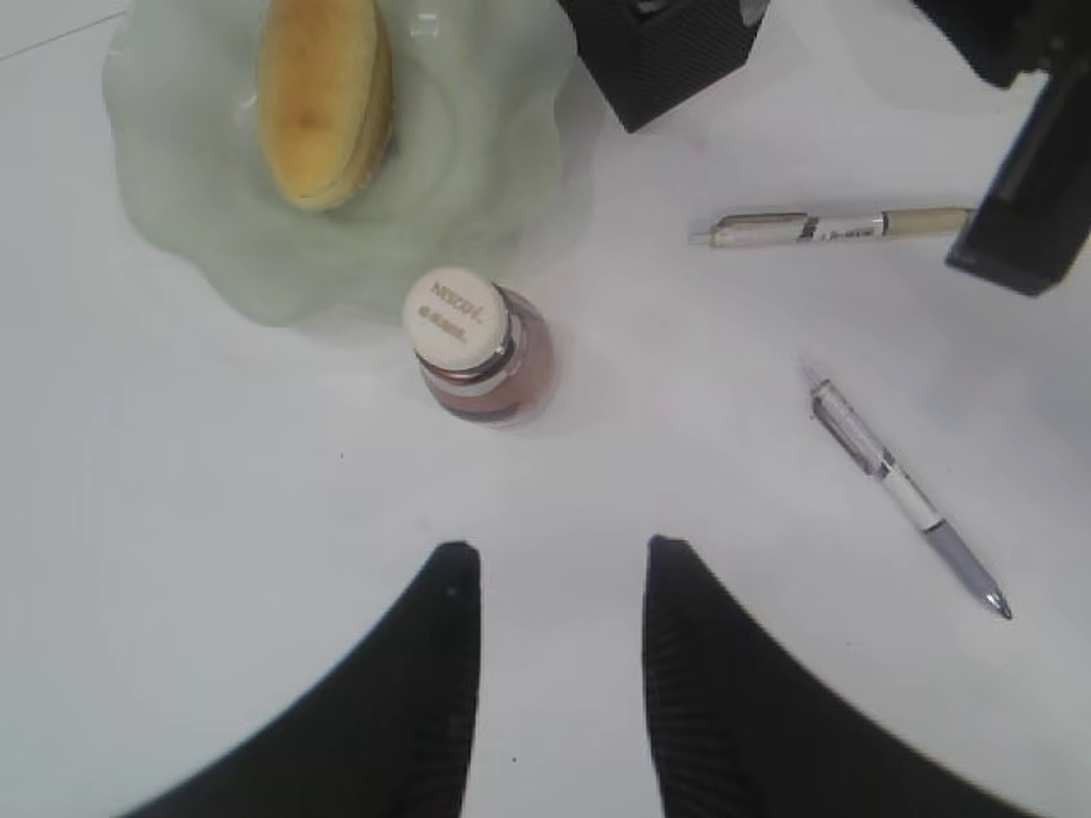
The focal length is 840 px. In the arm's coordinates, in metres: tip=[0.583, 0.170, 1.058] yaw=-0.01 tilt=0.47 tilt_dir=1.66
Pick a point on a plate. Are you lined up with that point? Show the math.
Plate: pixel (203, 220)
Going straight down, the gripper lands at: (582, 504)
Error right in the picture ≈ -0.179 m
Error up in the picture ≈ 0.133 m
Picture right, in the arm's axes = (cos(yaw), sin(yaw)) = (cos(-0.01), sin(-0.01)) = (1.000, -0.010)
Picture up, in the arm's axes = (-sin(yaw), cos(yaw)) = (0.010, 1.000)
Move = error right × picture right + error up × picture up = -0.179 × (1.000, -0.010) + 0.133 × (0.010, 1.000) = (-0.178, 0.135) m
New position = tip + move = (0.583, 0.170) + (-0.178, 0.135) = (0.405, 0.305) m
Distance to move = √((-0.178)² + 0.135²) = 0.223 m
Lined up (within 0.02 m)? 0.223 ≥ 0.02, so no
